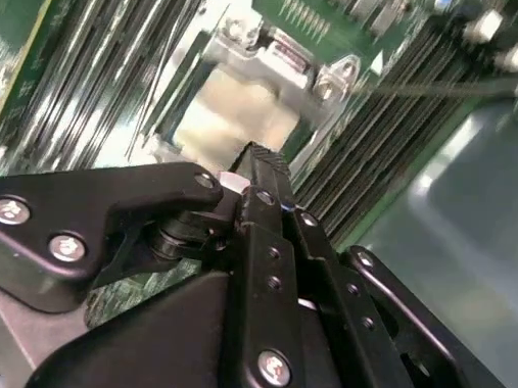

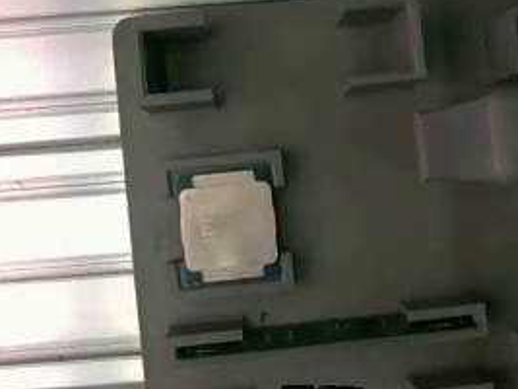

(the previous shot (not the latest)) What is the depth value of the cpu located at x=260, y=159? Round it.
Somewhere near 16 centimeters.
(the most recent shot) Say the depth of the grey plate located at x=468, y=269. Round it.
I'd say 37 centimeters.
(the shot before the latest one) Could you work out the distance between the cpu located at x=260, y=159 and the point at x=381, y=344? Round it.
They're about 9 centimeters apart.
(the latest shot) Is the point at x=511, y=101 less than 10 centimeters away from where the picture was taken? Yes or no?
No
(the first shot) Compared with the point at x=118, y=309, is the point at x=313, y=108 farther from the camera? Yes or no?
No
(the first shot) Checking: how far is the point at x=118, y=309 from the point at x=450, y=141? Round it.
About 19 centimeters apart.
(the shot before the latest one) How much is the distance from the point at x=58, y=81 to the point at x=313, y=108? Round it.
Just about 11 centimeters.
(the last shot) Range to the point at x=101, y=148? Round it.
Its depth is about 37 centimeters.
